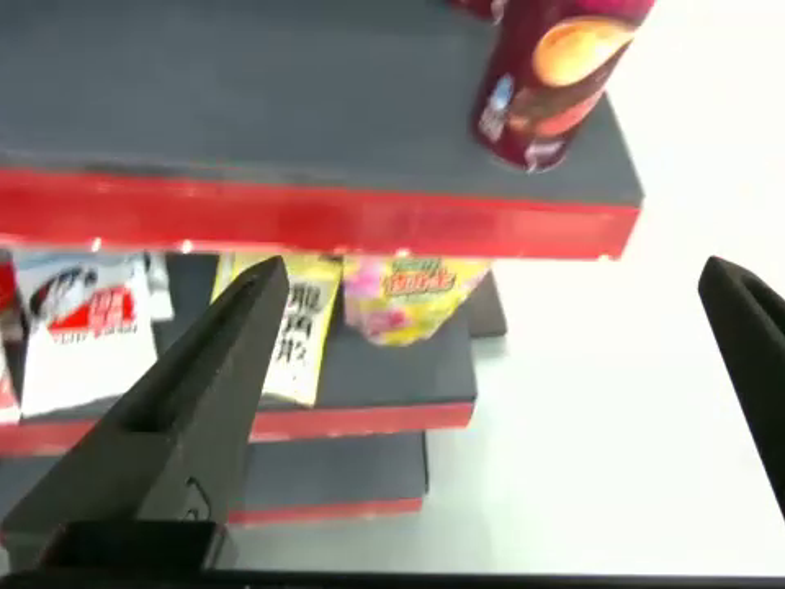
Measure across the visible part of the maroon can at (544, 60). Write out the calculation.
True span: about 6.0 cm
Edge pixels: (500, 36), (603, 93)
Span in the image = sqrt((603 - 500)^2 + (93 - 36)^2) = 118 px
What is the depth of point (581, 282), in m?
1.370
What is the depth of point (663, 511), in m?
1.174
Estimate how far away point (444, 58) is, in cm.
35.5
